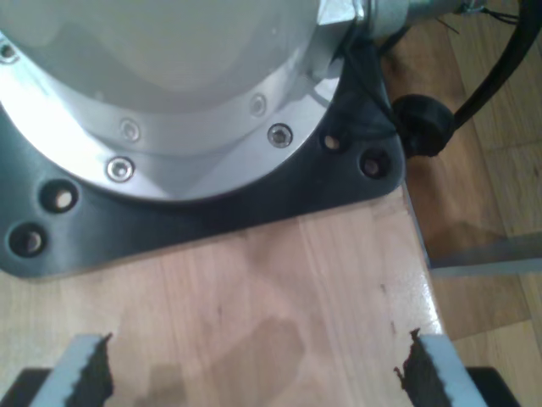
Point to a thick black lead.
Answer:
(500, 69)

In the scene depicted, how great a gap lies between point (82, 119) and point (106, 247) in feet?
0.144

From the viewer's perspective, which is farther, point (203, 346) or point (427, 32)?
point (427, 32)

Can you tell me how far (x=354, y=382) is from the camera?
183 millimetres

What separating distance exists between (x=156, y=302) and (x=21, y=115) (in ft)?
0.246

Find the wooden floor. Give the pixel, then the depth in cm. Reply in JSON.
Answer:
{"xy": [491, 195], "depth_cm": 99.6}

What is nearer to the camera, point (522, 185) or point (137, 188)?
point (137, 188)

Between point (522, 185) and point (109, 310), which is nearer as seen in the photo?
point (109, 310)

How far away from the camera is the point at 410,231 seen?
0.635 ft

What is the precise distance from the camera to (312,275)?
0.187 meters

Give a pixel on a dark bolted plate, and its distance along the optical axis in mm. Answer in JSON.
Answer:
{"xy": [212, 213], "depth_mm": 181}

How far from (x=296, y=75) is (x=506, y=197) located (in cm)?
94.0

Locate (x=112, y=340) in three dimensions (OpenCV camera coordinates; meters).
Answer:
(-0.054, 0.045, 0.176)

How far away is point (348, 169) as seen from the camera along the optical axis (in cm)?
19.0

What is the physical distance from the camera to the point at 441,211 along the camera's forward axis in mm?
979

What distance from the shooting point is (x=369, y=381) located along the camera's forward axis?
0.184 meters

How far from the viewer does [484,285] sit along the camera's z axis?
3.191 feet

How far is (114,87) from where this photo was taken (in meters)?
0.118

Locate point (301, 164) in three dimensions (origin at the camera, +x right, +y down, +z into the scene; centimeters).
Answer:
(1.1, -1.5, 18.8)

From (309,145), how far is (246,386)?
0.288 ft
